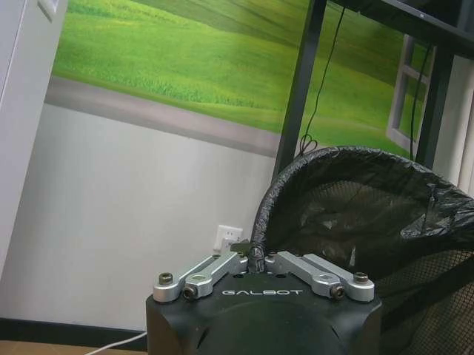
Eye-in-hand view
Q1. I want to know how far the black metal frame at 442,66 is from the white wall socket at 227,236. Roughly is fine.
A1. 95 centimeters

